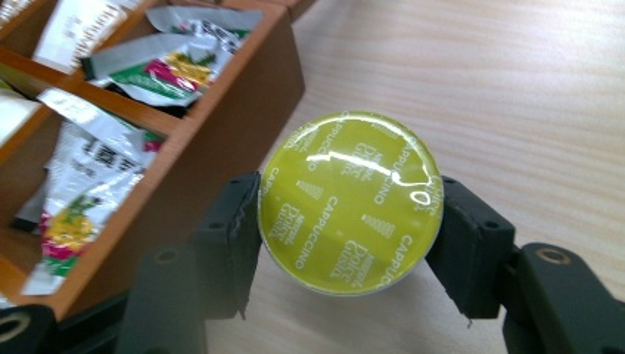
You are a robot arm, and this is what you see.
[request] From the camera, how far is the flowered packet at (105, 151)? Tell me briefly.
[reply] Approximately 120 mm.
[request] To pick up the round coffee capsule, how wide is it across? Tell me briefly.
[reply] About 46 mm, judging by the image.
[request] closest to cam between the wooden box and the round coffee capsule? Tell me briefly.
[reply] The round coffee capsule, I think.
